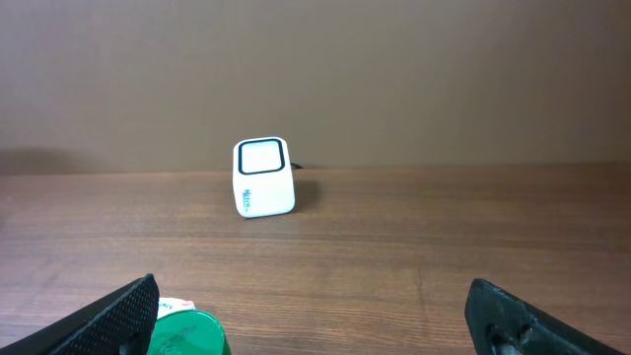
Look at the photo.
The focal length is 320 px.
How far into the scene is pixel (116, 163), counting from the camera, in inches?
27.1 inches.
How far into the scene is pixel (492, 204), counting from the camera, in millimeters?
I'd say 472 millimeters.
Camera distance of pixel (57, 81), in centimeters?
Pixel (57, 81) sits about 61.5 centimeters away.
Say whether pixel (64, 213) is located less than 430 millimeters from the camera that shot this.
no
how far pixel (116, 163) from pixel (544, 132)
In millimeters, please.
It's about 842 millimeters.
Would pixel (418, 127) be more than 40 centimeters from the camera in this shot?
yes
